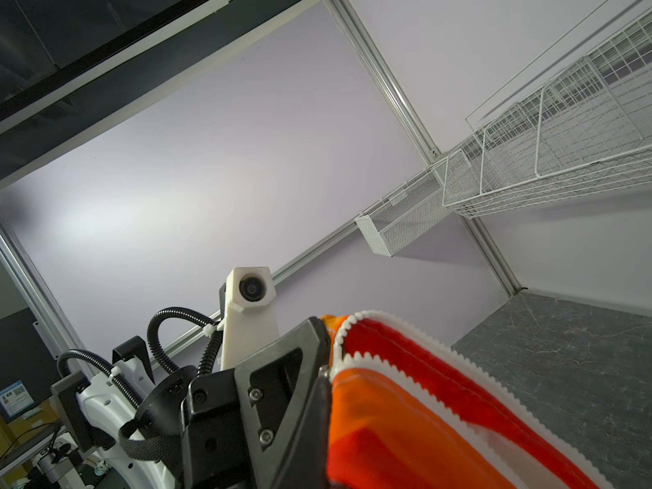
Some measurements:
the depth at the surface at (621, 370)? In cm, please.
39.7 centimeters
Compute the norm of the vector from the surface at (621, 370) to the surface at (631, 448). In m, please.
0.119 meters
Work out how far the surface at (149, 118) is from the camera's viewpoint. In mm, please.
726 millimeters
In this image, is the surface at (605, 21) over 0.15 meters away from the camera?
yes
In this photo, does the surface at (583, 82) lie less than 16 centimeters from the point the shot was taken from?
no
